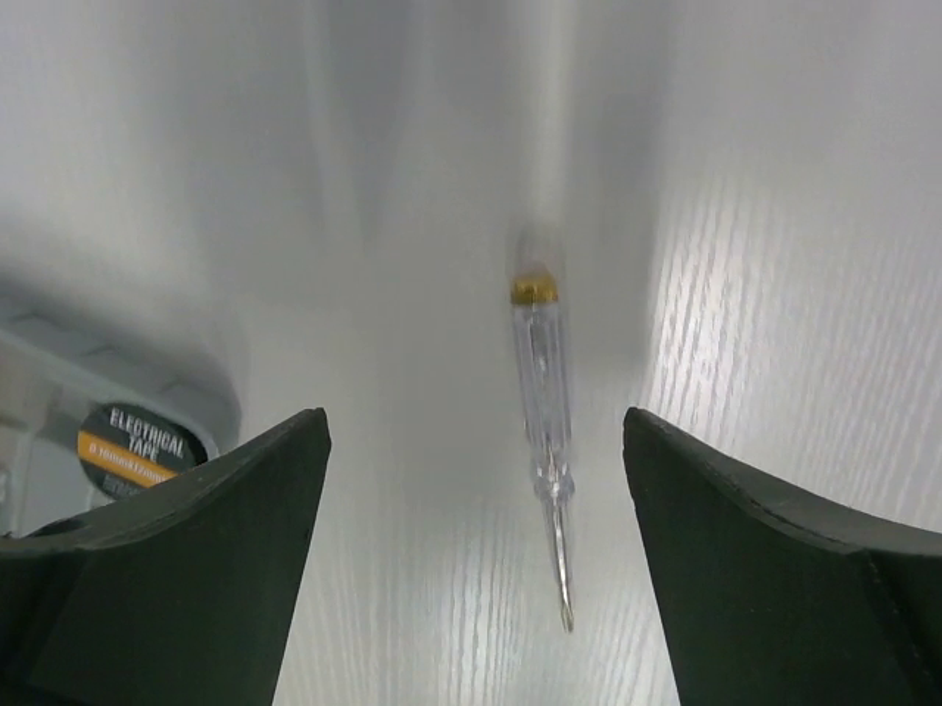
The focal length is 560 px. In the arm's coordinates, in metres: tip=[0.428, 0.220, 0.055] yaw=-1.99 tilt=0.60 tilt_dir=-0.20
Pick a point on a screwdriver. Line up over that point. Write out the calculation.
Screwdriver: pixel (539, 390)
Where the gripper would land: (485, 372)
Gap right in the image ≈ 0.018 m
Gap up in the image ≈ -0.006 m
Image right, in the arm's axes = (cos(yaw), sin(yaw)) = (cos(-1.99), sin(-1.99)) = (-0.407, -0.913)
Image up, in the arm's axes = (-sin(yaw), cos(yaw)) = (0.913, -0.407)
Move = gap right × image right + gap up × image up = 0.018 × (-0.407, -0.913) + (-0.006) × (0.913, -0.407) = (-0.013, -0.014) m
Target = tip + move = (0.428, 0.220) + (-0.013, -0.014) = (0.415, 0.206) m
Distance to move = √((-0.013)² + (-0.014)²) = 0.019 m
Already lined up (within 0.02 m)? 0.019 < 0.02, so yes
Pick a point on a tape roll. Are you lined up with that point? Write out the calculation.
Tape roll: pixel (136, 444)
Where the gripper would land: (485, 372)
Gap right in the image ≈ -0.118 m
Gap up in the image ≈ -0.024 m
Image right, in the arm's axes = (cos(yaw), sin(yaw)) = (cos(-1.99), sin(-1.99)) = (-0.407, -0.913)
Image up, in the arm's axes = (-sin(yaw), cos(yaw)) = (0.913, -0.407)
Move = gap right × image right + gap up × image up = -0.118 × (-0.407, -0.913) + (-0.024) × (0.913, -0.407) = (0.026, 0.118) m
Target = tip + move = (0.428, 0.220) + (0.026, 0.118) = (0.454, 0.338) m
Distance to move = √(0.026² + 0.118²) = 0.121 m
Lined up (within 0.02 m)? 0.121 ≥ 0.02, so no
